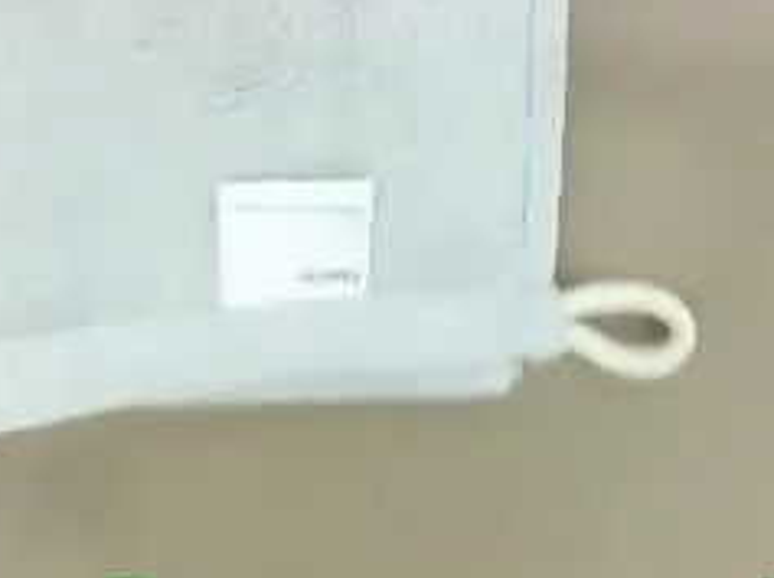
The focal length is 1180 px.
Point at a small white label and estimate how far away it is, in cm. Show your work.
Pixel: (292, 236)
Opposite edges: (220, 243), (370, 243)
Span in the image = 370 − 220 = 150 px
True span ≈ 3.2 cm
Depth = focal length × true span / span in the image = 1180 × 3.2 / 150 = 25.2 cm
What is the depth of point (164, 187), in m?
0.235
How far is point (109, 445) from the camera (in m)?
0.252
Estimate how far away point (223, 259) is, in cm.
24.3
